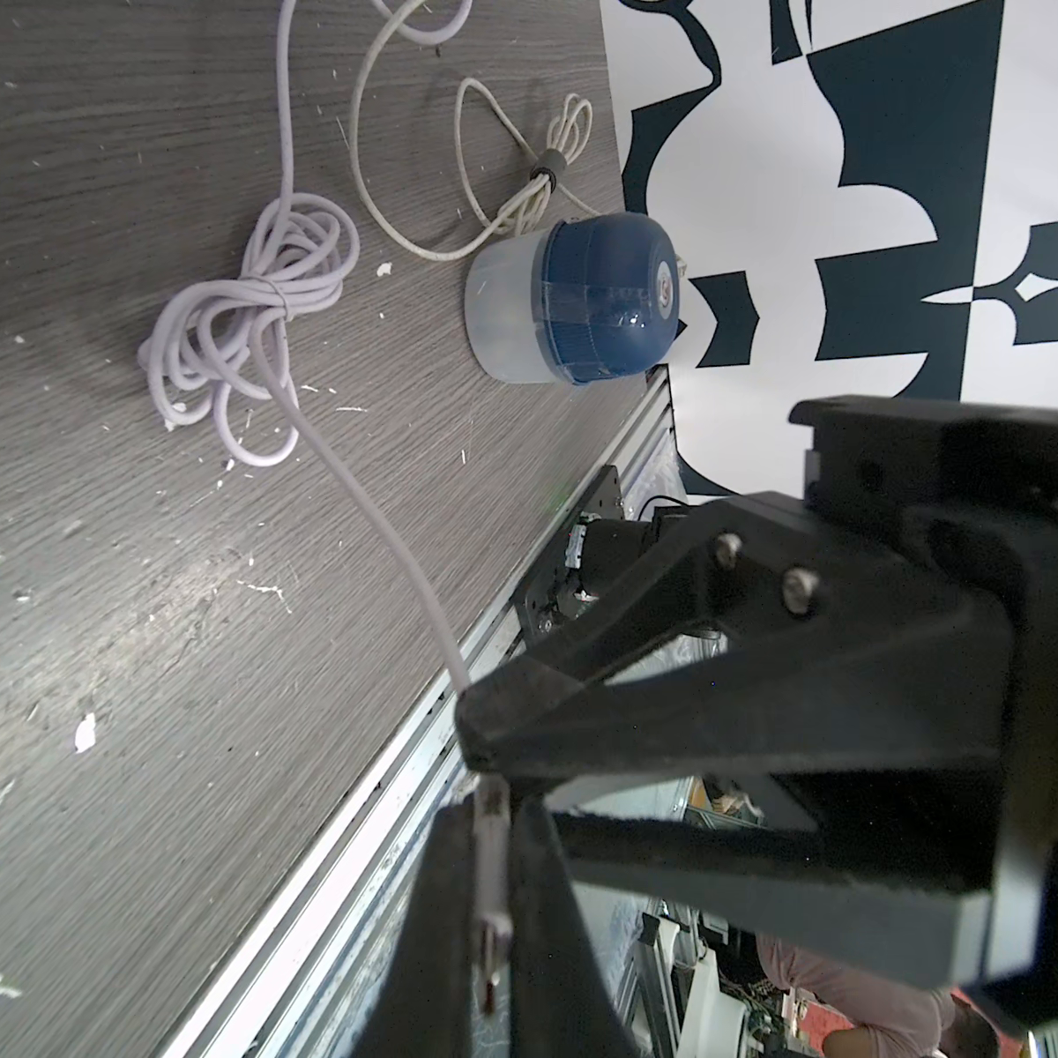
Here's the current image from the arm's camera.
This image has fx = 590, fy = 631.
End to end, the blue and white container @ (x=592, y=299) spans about 12.3 centimetres.
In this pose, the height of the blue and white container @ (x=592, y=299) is 11.1 centimetres.
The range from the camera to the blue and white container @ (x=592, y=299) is 31.9 centimetres.
